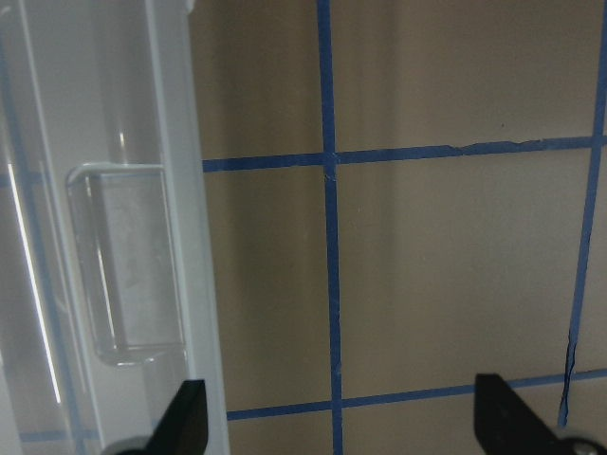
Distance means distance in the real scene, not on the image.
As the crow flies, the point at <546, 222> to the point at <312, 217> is 21.6 centimeters.
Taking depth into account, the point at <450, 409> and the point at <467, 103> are 30.0 centimeters apart.
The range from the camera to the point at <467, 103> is 36.4 centimeters.
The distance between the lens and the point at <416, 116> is 36.2 centimeters.
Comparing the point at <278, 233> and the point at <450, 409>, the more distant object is the point at <450, 409>.
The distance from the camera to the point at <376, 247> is 38.9 centimeters.
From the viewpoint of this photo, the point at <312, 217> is 37.6 centimeters away.
